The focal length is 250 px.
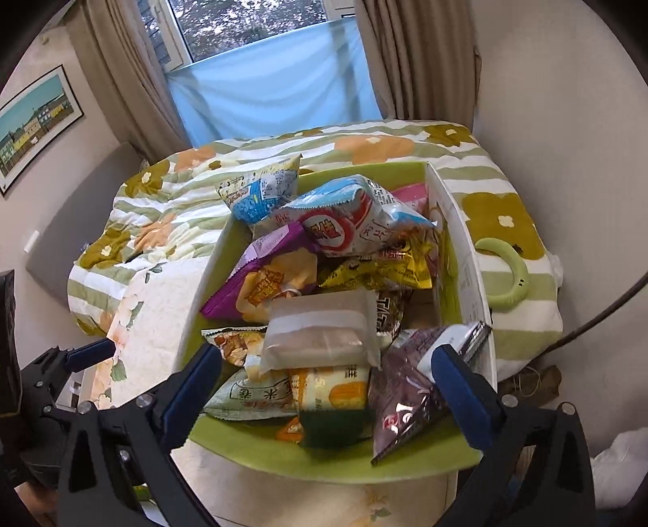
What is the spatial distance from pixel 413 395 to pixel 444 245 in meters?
0.159

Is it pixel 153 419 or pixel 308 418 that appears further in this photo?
pixel 308 418

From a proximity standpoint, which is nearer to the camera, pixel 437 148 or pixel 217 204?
pixel 437 148

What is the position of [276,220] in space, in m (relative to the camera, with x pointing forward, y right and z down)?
(0.241, -0.047, -0.056)

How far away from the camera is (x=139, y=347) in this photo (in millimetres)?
364

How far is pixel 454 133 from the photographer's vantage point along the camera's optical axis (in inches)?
32.89

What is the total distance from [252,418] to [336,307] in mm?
136

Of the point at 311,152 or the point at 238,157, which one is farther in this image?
the point at 238,157

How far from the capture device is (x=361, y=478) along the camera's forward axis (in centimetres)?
10.8

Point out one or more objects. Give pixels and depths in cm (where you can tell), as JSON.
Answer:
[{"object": "gold bag", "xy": [376, 271], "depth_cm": 23.9}, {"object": "green-lined white box", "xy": [332, 462], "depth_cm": 13.2}, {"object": "pale green ring", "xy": [519, 271]}, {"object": "purple bag", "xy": [259, 279], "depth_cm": 23.0}, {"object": "blue bag", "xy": [259, 194], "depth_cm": 25.7}, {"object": "translucent taped packet", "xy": [319, 328], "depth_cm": 19.0}]

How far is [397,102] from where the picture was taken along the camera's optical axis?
99.0cm

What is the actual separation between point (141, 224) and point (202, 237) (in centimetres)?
47.3

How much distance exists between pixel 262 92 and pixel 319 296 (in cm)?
144.9

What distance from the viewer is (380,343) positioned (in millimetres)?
192

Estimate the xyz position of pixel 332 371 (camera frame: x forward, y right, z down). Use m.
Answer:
(0.194, 0.007, 0.078)

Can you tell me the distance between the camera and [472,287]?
0.168m

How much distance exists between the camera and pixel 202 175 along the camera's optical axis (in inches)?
38.90

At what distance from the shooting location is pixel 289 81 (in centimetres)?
107.2
